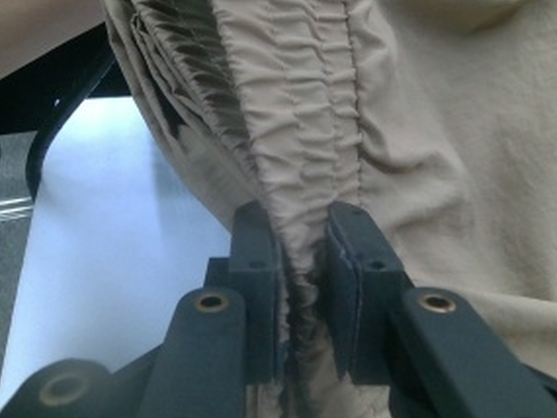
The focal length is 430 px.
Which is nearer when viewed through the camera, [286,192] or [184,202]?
[286,192]

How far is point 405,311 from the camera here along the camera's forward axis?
70 millimetres

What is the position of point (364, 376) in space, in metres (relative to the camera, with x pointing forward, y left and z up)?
(0.079, -0.016, -0.031)

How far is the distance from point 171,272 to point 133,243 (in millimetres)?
36

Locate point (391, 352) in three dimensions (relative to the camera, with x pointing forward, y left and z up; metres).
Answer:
(0.077, -0.020, -0.026)

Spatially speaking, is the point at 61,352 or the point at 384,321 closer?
the point at 384,321

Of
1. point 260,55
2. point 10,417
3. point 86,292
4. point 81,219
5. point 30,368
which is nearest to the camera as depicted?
point 10,417

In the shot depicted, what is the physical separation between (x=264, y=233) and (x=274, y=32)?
0.161ft

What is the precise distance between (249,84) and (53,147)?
11.87 inches

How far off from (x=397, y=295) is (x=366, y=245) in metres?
0.012

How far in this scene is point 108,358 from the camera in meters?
0.217

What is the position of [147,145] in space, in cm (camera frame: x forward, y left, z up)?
(35.1, 11.0, 5.3)

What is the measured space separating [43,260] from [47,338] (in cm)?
5.7

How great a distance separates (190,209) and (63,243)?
87mm

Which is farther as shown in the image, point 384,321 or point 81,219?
point 81,219

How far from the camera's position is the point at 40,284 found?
0.245 m

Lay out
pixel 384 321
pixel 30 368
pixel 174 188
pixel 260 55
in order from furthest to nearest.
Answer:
1. pixel 174 188
2. pixel 30 368
3. pixel 260 55
4. pixel 384 321

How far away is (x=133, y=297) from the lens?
245 millimetres

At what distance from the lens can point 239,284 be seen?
76 mm

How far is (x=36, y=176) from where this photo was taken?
31.3cm

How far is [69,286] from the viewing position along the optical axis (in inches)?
9.70

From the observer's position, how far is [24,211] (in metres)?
1.207

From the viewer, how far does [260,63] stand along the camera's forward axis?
99 mm
